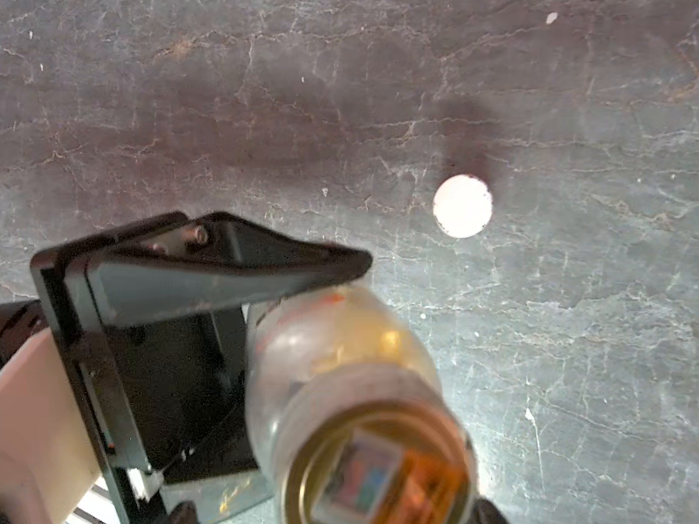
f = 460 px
Estimate depth: point (516, 246). Looks like 12.6 inches.
How far away does point (459, 362) sit from the point where this was shot? I'd estimate 13.2 inches.
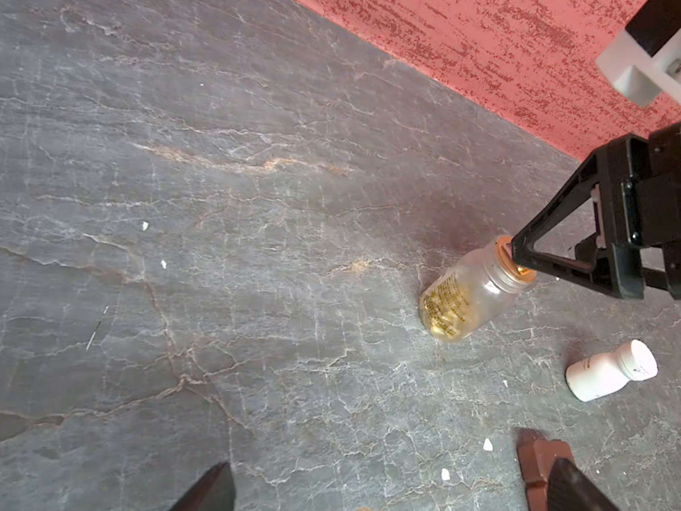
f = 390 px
Estimate depth: point (616, 78). Looks like 7.5 inches.
How far away does point (172, 272) sit from the point where this was shot? I'd estimate 10.6 inches.
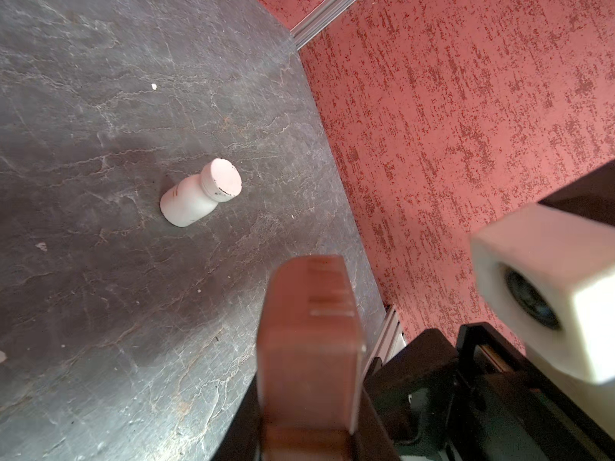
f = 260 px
Estimate depth: point (39, 230). Looks like 6.4 inches.
How far away does point (95, 190) sit from the point where this was shot? I'd estimate 7.6 inches.
